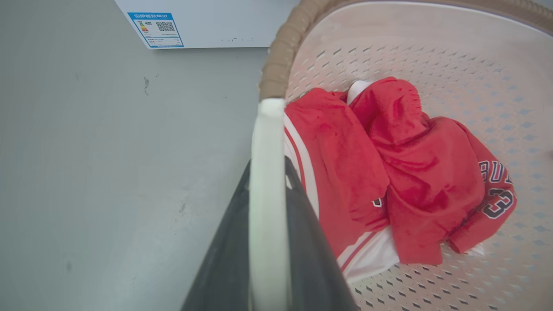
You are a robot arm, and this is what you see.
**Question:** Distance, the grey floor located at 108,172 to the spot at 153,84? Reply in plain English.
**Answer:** roughly 214 millimeters

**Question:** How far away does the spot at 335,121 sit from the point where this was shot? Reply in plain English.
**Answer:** That's 220 millimeters.

